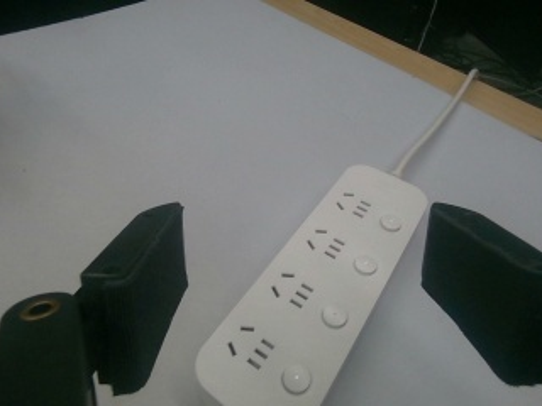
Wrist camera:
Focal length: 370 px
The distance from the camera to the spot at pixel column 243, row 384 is 18.6 cm.
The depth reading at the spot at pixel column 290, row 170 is 33.7 cm.
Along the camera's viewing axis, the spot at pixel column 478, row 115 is 40.3 cm out.
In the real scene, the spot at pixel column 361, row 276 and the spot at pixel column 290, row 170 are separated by 13.6 cm, point to point.
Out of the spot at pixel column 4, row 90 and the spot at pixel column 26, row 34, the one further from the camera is the spot at pixel column 26, row 34.
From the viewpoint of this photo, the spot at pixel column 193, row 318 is 24.0 cm away.
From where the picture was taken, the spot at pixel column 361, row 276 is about 23.1 cm away.
